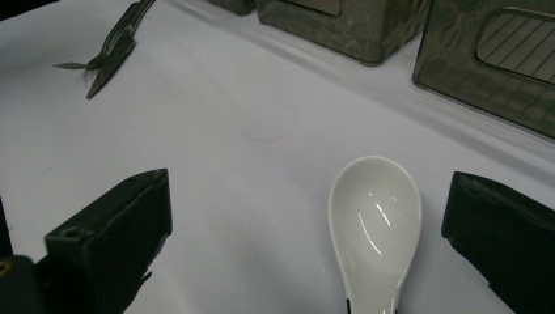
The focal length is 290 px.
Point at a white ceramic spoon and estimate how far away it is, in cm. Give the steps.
Pixel: (376, 223)
Edges: (330, 234), (419, 234)
Apparent size = 419 - 330 = 89 px
Physical size ~ 4.0 cm
Depth = focal length * physical size / apparent size = 290 * 4.0 / 89 = 13.0 cm
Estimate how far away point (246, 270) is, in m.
0.139
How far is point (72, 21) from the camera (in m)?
0.388
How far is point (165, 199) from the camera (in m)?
0.075
